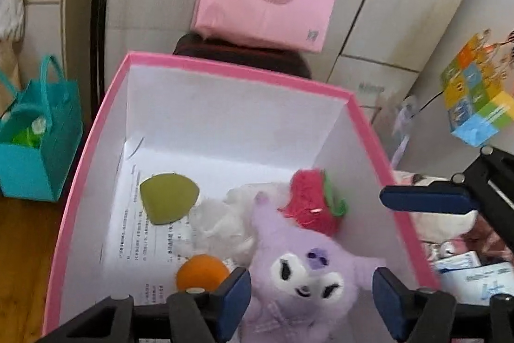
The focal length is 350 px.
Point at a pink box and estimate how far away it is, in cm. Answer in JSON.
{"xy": [228, 70], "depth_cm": 26.2}
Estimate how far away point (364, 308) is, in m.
0.252
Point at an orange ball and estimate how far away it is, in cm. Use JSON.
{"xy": [201, 274], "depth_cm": 21.3}
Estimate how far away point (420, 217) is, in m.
0.347
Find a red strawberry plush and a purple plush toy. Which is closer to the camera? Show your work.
Red strawberry plush: at (313, 206), depth ≈ 28.2 cm
Purple plush toy: at (304, 274), depth ≈ 21.0 cm
Comparison: 21.0 < 28.2
Answer: purple plush toy
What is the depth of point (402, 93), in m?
1.211
